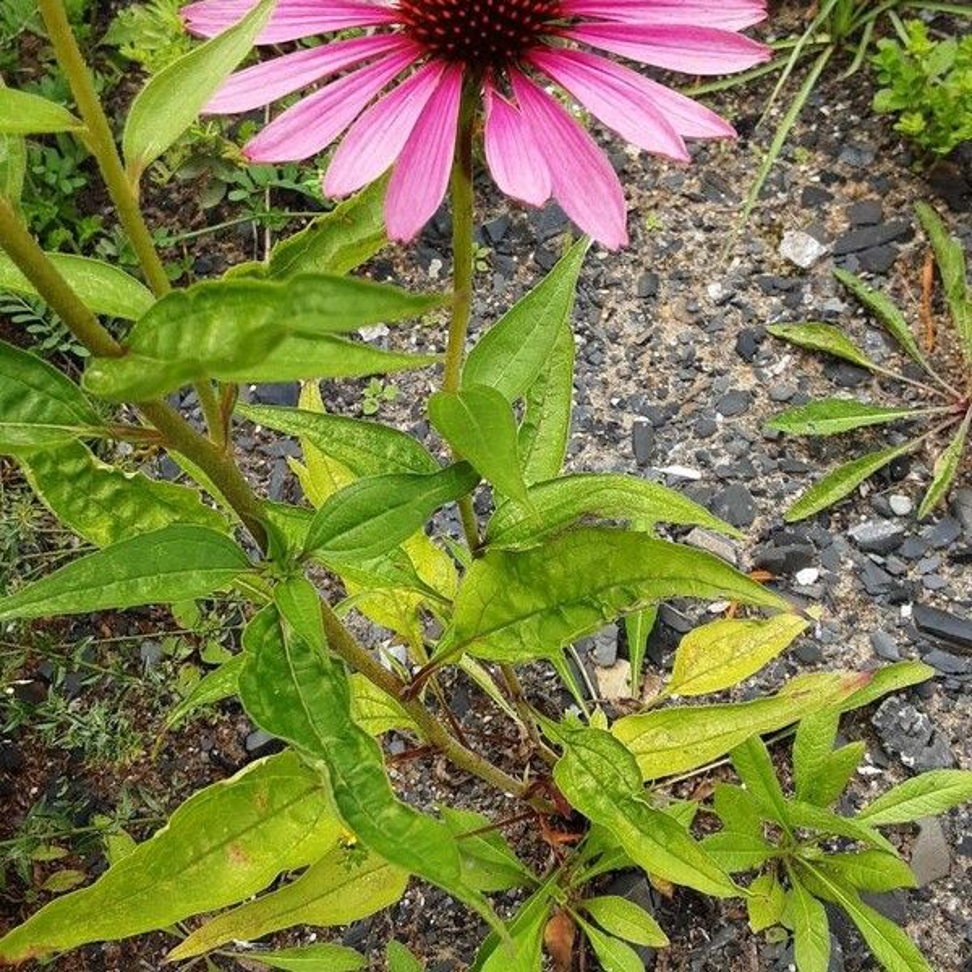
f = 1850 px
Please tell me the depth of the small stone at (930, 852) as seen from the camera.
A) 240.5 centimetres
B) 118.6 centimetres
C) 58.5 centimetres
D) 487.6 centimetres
C) 58.5 centimetres
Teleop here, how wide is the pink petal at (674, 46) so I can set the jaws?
1.0 centimetres.
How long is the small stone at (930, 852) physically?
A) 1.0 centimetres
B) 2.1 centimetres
B) 2.1 centimetres
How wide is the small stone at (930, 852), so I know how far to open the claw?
1.2 centimetres.
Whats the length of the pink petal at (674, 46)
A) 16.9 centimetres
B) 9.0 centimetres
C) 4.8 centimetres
C) 4.8 centimetres
